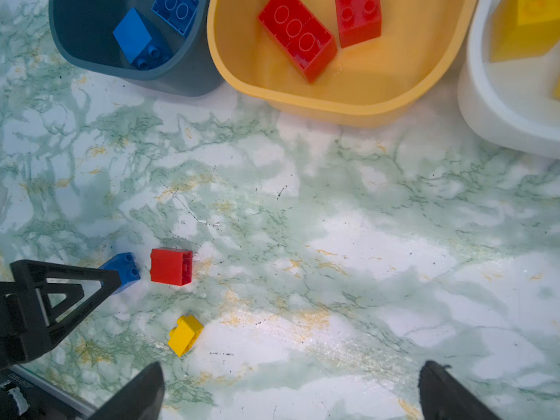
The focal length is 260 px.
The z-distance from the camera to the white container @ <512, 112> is 13.3 centimeters.
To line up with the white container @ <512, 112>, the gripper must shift right.
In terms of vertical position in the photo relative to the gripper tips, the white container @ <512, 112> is further up.
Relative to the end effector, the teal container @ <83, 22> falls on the left.
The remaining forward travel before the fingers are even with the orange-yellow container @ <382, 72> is 17.6 centimeters.
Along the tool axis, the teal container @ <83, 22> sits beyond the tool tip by 24.6 centimeters.
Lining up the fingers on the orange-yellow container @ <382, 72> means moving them 7.6 centimeters right and 9.8 centimeters up.
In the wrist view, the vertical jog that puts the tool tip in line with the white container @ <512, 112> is 7.7 centimeters up.
